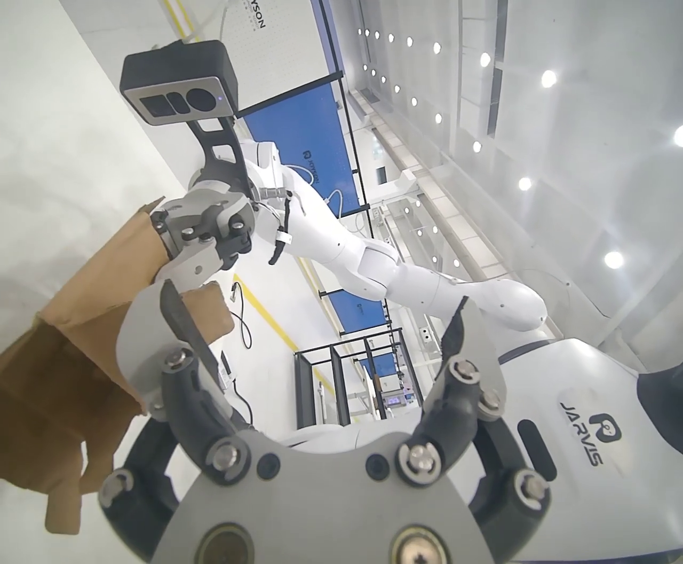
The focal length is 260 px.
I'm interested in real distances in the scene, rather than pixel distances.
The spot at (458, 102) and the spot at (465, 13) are 1.4 metres apart.
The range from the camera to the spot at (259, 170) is 0.3 metres.
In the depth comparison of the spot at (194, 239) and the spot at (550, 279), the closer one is the spot at (194, 239).
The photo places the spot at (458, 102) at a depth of 4.8 metres.
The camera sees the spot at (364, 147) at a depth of 6.4 metres.
